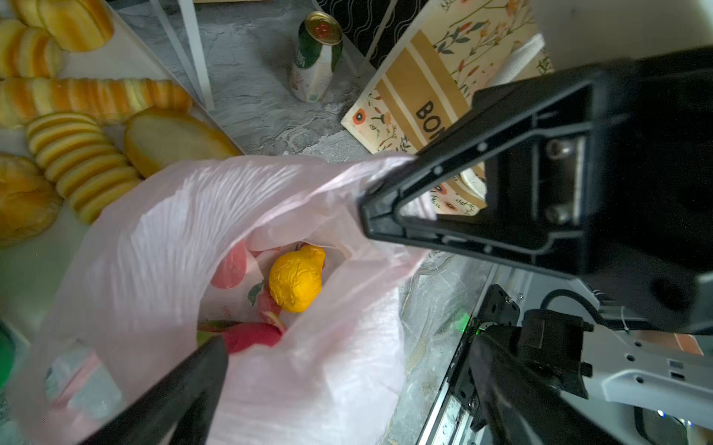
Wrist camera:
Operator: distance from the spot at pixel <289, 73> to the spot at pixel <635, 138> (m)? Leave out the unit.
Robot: 0.46
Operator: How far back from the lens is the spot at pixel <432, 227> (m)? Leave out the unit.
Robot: 0.09
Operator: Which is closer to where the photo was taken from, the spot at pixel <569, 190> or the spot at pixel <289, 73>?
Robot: spot at pixel <569, 190>
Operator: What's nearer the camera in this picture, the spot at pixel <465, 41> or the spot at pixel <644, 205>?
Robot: spot at pixel <644, 205>
